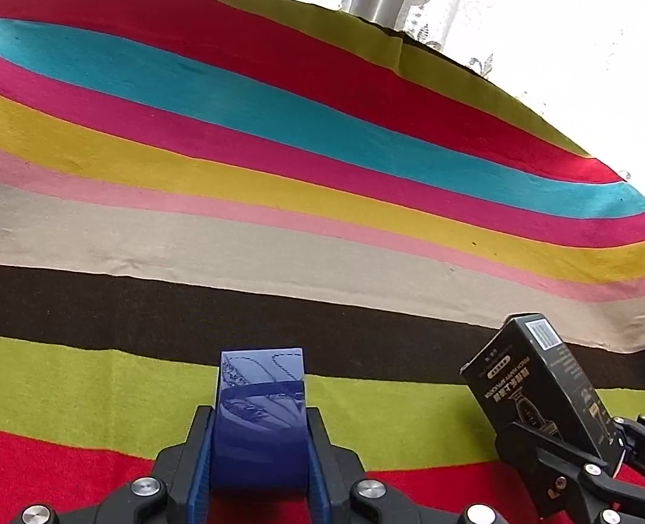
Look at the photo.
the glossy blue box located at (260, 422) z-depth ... 10 centimetres.
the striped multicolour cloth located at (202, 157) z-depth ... 26 centimetres.
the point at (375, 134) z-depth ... 35 centimetres.
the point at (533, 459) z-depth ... 11 centimetres.
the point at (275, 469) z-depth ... 9 centimetres.
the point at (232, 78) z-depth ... 29 centimetres.
